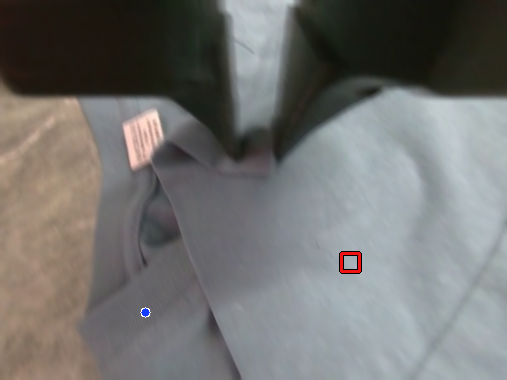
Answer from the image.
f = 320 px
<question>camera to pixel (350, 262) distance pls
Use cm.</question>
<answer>It's 12.8 cm away.</answer>
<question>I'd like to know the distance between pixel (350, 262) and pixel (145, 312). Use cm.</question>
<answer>Straight line: 8.2 cm.</answer>
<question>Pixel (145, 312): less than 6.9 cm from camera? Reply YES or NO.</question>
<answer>NO</answer>
